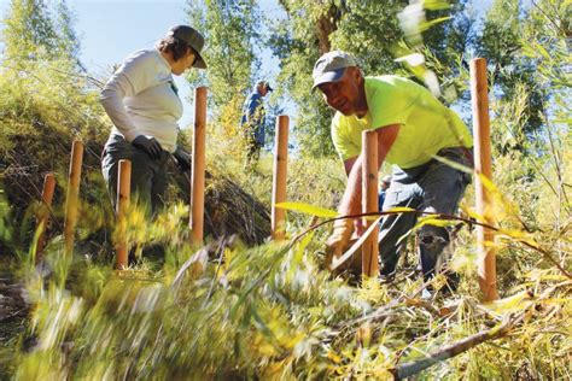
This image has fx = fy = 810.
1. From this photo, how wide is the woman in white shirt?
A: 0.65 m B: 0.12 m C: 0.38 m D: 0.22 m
C
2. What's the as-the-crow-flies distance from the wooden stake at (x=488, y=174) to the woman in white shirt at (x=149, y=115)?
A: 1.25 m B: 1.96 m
B
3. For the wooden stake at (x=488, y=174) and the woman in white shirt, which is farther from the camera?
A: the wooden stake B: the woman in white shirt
B
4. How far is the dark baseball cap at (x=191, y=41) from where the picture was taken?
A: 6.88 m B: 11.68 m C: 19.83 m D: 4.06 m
D
